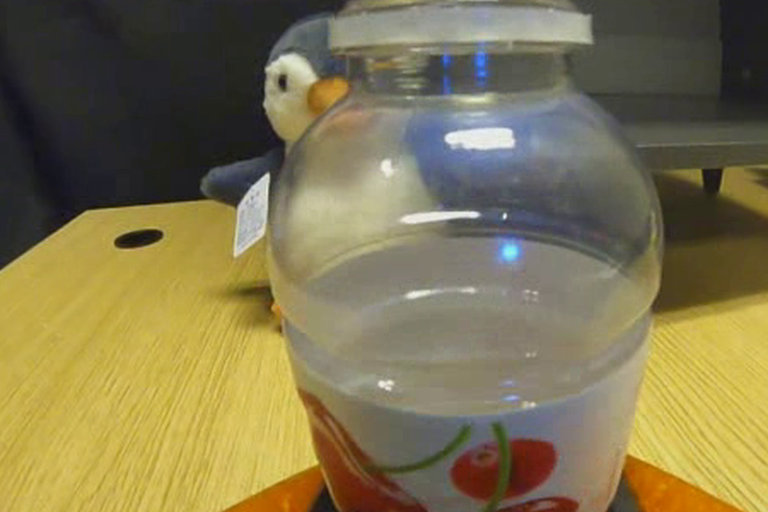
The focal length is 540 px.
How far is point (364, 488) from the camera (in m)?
0.083
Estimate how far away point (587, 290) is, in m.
0.076
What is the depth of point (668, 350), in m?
0.300
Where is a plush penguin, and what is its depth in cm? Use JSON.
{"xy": [308, 84], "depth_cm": 29.0}
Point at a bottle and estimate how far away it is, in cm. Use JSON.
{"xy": [459, 212], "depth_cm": 7.4}
